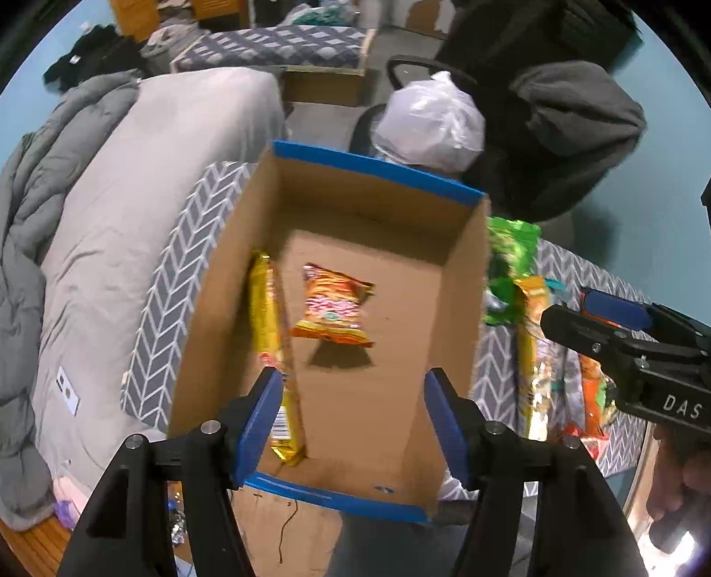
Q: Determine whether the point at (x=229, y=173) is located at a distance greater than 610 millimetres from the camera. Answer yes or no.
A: No.
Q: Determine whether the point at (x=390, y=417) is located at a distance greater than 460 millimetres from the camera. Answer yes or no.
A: No.
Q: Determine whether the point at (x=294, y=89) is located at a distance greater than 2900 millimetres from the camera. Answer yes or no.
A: No.
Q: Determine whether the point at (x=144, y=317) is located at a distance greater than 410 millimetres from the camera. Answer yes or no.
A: No.
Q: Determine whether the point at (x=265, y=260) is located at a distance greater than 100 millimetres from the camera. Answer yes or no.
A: Yes.
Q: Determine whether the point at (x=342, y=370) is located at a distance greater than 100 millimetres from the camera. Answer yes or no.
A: Yes.
